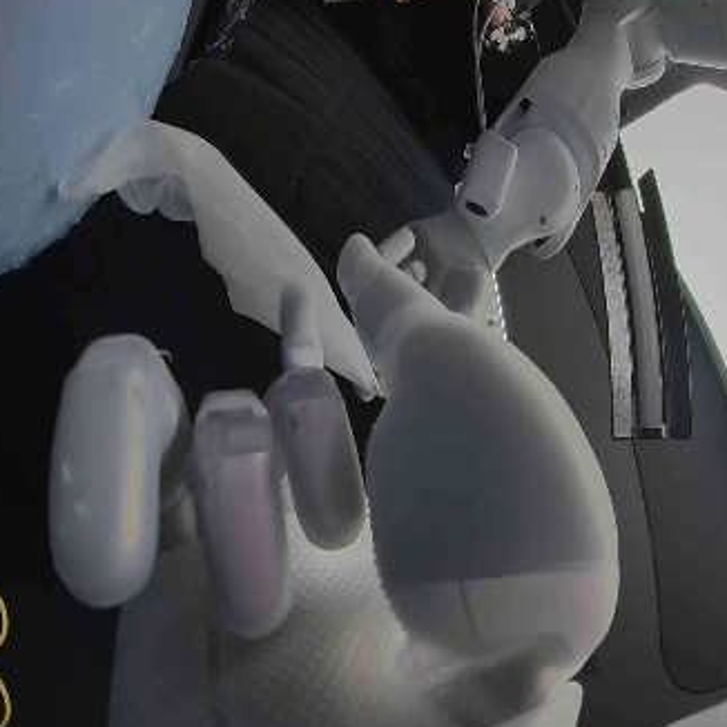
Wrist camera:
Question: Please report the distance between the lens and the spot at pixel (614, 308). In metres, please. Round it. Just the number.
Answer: 0.4

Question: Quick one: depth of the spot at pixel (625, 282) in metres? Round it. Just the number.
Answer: 0.4

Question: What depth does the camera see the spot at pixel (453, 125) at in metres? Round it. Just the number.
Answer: 2.4

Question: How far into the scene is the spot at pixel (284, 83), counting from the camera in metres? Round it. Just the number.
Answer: 1.1

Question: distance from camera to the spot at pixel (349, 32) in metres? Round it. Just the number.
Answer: 1.8

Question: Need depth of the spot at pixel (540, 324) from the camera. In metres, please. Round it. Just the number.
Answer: 1.6

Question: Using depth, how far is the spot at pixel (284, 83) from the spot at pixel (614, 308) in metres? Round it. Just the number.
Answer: 1.4

